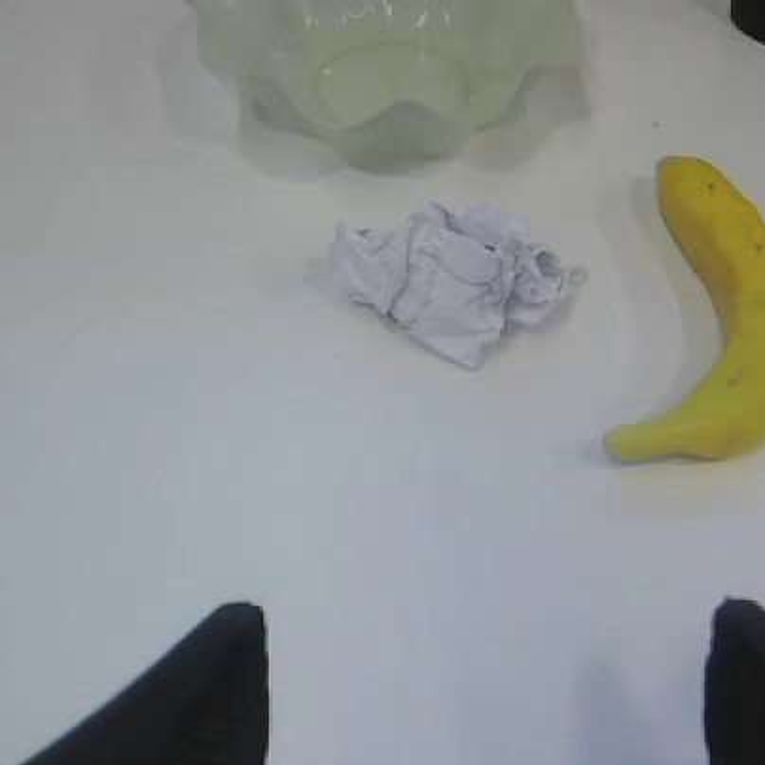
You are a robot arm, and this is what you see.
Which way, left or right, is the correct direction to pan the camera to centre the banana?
right
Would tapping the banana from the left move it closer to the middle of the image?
no
